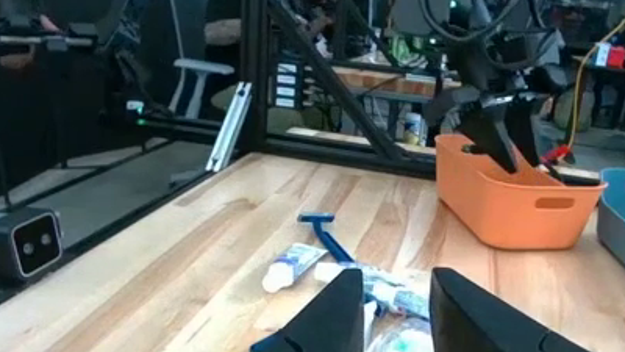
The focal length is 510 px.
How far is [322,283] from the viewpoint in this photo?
44.7 centimetres

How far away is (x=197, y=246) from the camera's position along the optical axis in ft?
1.64

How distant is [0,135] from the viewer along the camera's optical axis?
2412 millimetres

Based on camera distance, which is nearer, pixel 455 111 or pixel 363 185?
pixel 455 111

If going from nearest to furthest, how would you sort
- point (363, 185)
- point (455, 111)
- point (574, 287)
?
point (574, 287) → point (455, 111) → point (363, 185)

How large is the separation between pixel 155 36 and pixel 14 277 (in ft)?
9.03

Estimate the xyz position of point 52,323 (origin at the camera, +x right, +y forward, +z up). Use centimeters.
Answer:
(-18.7, 37.5, -10.6)

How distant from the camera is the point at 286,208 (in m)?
0.60

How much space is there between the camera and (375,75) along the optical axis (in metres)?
1.73

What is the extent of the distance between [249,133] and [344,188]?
19.6 centimetres

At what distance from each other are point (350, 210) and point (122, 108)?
0.48m

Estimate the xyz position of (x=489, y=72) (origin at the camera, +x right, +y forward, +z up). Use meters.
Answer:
(0.175, 0.495, 0.101)

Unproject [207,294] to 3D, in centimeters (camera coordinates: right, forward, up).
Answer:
(-8.6, 42.1, -9.8)

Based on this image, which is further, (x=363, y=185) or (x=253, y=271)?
(x=363, y=185)

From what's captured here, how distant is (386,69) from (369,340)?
1539 mm

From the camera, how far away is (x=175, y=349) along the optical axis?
1.156 feet

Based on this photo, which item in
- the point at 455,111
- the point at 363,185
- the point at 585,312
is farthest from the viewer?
the point at 363,185

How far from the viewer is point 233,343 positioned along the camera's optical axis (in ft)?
1.19

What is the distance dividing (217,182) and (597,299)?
1.515ft

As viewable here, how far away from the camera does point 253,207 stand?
0.60 metres

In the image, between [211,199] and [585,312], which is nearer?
[585,312]

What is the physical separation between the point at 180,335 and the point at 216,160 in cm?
38.5

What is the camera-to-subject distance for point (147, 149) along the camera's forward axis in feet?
10.94
